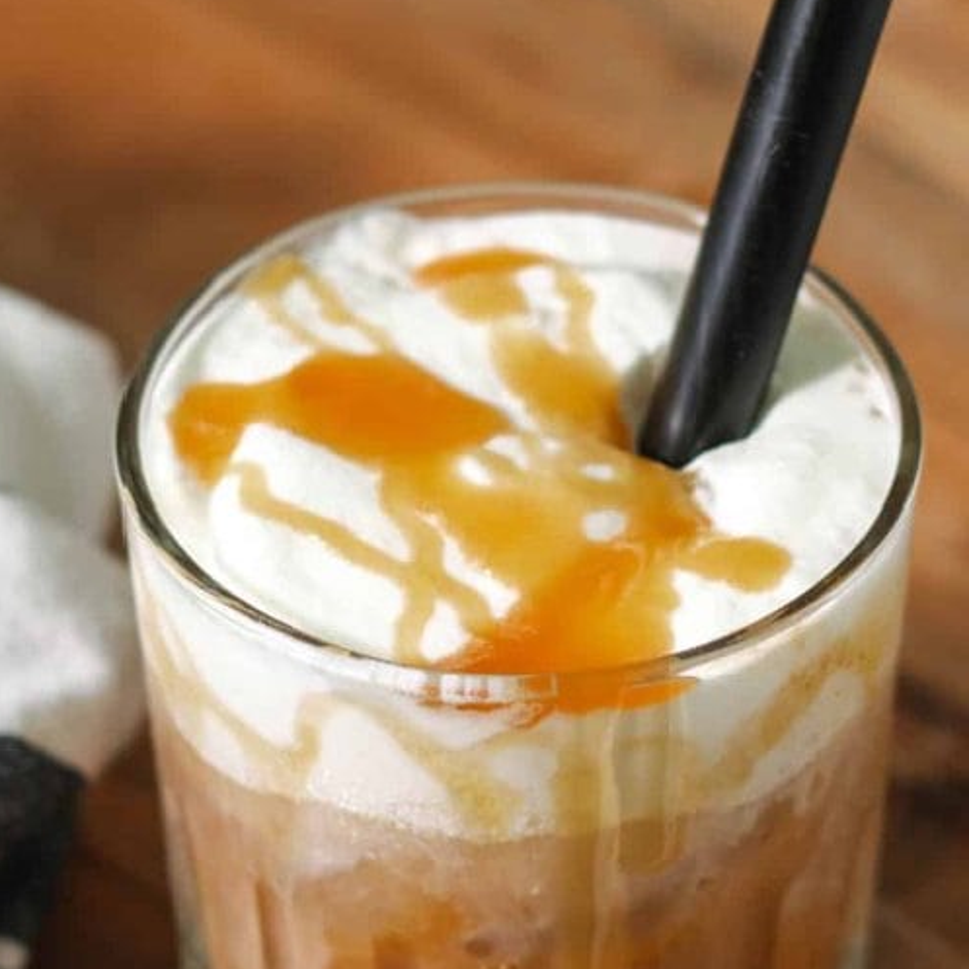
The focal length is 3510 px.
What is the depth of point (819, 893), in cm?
39.5
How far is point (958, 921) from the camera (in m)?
0.439
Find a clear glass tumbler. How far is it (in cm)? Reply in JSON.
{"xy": [525, 913], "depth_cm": 37.7}
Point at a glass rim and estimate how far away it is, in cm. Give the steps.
Position in the image: (525, 679)
Opposite edges: (116, 451), (917, 457)
Span in the image = sqrt((917 - 116)^2 + (457 - 451)^2) = 801 px
Actual span ≈ 8.5 cm
Distance from the camera = focal length * actual span / span in the image = 3510 * 8.5 / 801 = 37.2 cm
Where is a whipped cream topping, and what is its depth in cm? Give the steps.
Position in the image: (511, 527)
Opposite edges: (149, 474), (897, 591)
Span in the image = sqrt((897 - 149)^2 + (591 - 474)^2) = 757 px
Actual span ≈ 8.0 cm
Distance from the camera = focal length * actual span / span in the image = 3510 * 8.0 / 757 = 37.1 cm
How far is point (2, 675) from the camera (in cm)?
44.3
